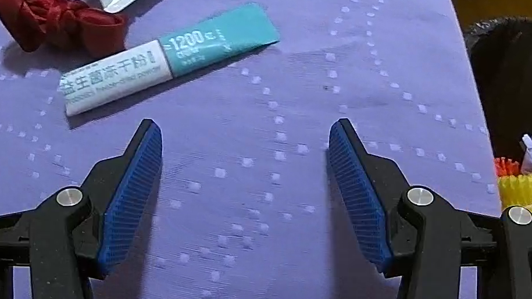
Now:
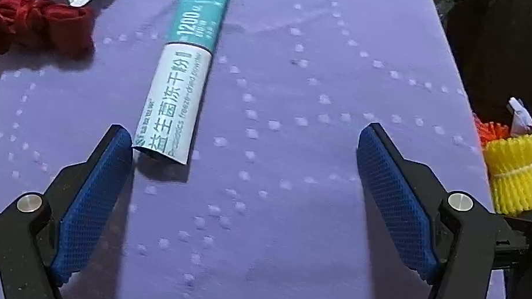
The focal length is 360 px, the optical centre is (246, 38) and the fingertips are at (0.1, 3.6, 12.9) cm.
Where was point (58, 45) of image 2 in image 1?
[89, 49]
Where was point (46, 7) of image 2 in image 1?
[80, 10]
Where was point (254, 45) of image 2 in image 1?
[288, 67]
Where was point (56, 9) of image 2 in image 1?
[90, 13]
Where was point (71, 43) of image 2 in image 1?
[103, 49]
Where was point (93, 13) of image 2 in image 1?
[127, 21]
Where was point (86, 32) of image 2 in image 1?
[119, 39]
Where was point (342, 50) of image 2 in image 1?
[373, 80]
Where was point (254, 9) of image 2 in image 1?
[291, 31]
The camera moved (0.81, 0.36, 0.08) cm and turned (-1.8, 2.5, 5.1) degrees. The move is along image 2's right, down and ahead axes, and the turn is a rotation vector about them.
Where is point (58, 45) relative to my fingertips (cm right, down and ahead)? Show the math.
Same point in image 1: (89, 49)
Lens distortion: too large to triangulate
Depth by eye: about 14.2 cm
Right of the camera: about -8.2 cm
Down from the camera: about 0.3 cm
From the fingertips = (right, down, depth) - fingertips = (-8.2, 0.3, 14.2) - (0.1, 3.6, 12.9) = (-8.3, -3.3, 1.3) cm
Is that point where the fingertips would close? no
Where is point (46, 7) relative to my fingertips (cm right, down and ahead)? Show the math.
Same point in image 1: (80, 10)
Lens distortion: too large to triangulate
Depth by eye: about 14.0 cm
Right of the camera: about -8.8 cm
Down from the camera: about -1.3 cm
From the fingertips = (right, down, depth) - fingertips = (-8.8, -1.3, 14.0) - (0.1, 3.6, 12.9) = (-8.9, -4.9, 1.1) cm
Is that point where the fingertips would close? no
